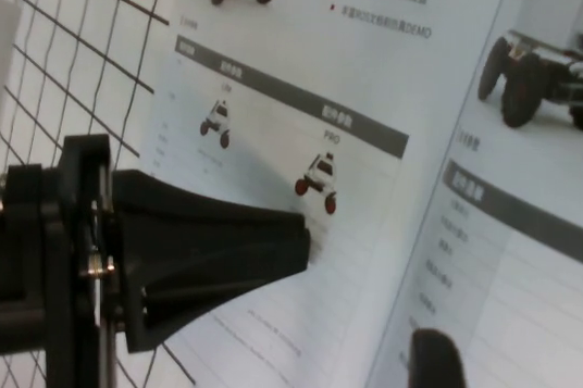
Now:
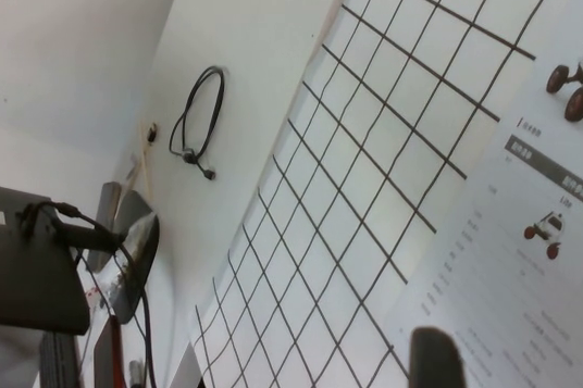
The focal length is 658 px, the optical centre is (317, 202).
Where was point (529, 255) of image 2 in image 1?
[207, 151]
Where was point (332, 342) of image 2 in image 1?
hidden
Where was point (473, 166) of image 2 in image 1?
[156, 78]
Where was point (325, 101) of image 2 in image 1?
[30, 54]
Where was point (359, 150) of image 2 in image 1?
[66, 95]
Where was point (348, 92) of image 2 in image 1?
[47, 38]
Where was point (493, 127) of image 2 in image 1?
[165, 32]
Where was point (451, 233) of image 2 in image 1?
[149, 152]
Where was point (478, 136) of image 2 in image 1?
[156, 46]
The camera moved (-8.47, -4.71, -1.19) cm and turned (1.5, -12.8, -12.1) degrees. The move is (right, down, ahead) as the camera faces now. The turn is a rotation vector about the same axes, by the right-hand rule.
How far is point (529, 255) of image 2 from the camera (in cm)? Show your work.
In image 1: (207, 151)
Lens distortion: small
Without the rotation = (207, 151) rotated by (-1.5, 12.8, 12.1) degrees = (365, 162)
Disparity in x = 365 − 529 = -164 px
Pixels from centre = 365 − 317 = 48 px
Depth = (focal length × move right − pixels from centre × move ahead) ÷ disparity = (658 × (-8.47) − 48 × (-1.19)) ÷ (-164) = (-5573.26 − (-57.12)) ÷ (-164) = -5516.14 ÷ (-164) = 33.6 cm
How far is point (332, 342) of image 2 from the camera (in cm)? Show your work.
In image 1: hidden, so can't triangulate
Depth ≈ 48.6 cm
